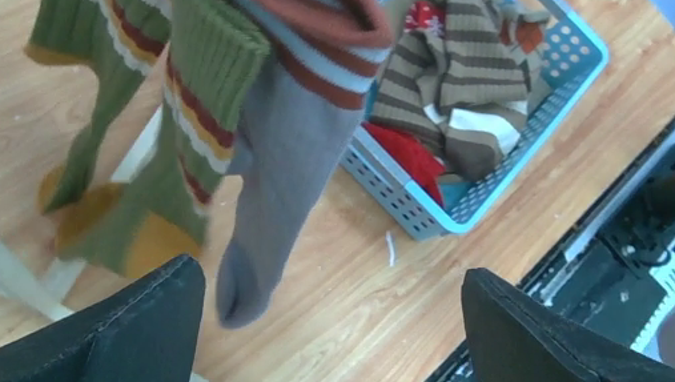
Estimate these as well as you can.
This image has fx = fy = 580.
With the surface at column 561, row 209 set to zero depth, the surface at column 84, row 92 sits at -0.13 meters.
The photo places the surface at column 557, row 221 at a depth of 0.62 meters.
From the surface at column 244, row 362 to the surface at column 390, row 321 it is 0.14 meters.
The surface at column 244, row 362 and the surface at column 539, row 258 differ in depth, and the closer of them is the surface at column 244, row 362.
